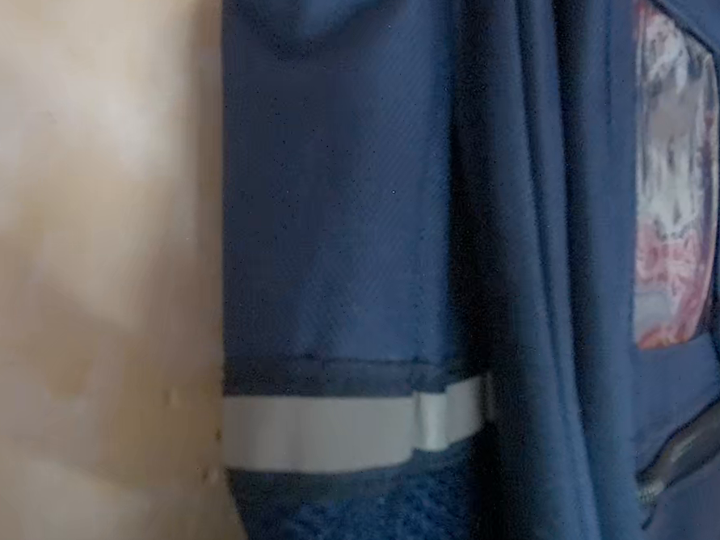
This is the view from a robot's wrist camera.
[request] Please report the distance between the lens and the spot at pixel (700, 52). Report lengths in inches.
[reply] About 7.2 in.
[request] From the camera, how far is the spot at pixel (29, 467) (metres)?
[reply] About 0.082 m.
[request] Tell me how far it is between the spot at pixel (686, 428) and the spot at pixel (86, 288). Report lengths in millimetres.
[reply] About 156 mm.
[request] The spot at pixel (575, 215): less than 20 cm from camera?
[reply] Yes.
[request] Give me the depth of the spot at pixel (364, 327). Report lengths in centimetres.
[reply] About 8.3 cm.
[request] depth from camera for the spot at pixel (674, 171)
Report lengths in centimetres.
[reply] About 16.6 cm.
